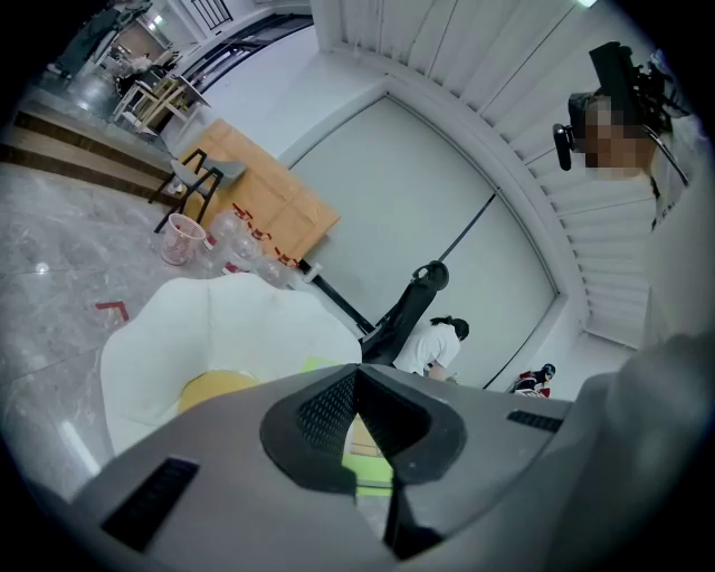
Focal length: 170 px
- In this image, which is closer: point (455, 154) or the book at (363, 437)?
- the book at (363, 437)
- camera to point (348, 272) distance pls
Roughly is fine.
- around 1.5 meters
- From the camera, how far is point (245, 142)? Roughly is fine.
- around 1.1 meters
- Find the depth of point (479, 303). Roughly is fine.
- around 1.5 meters
